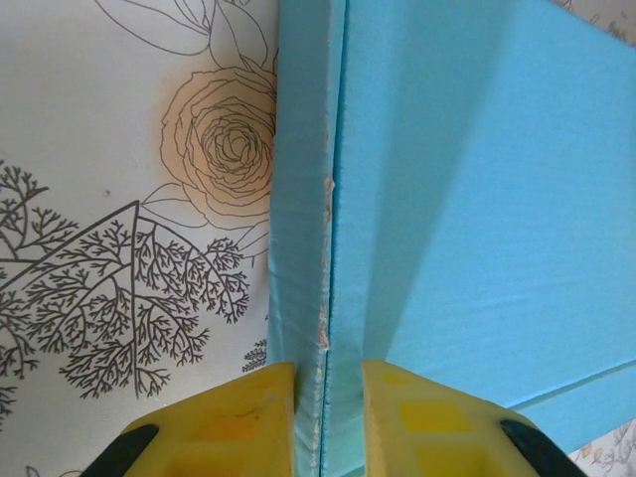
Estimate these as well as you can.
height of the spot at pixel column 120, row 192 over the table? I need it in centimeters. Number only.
0.0

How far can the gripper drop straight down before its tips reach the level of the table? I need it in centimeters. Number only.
2.5

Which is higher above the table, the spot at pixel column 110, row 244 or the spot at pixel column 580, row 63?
spot at pixel column 580, row 63

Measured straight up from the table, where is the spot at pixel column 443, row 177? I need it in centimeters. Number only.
2.5

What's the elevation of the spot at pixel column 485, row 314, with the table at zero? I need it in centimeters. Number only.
2.5

